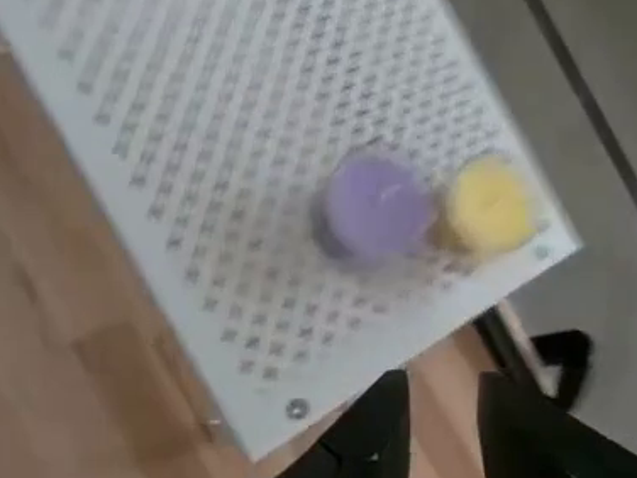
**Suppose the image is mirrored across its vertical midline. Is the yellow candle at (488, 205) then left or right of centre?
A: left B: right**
A: left

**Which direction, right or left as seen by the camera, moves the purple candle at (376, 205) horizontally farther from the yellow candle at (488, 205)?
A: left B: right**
A: left

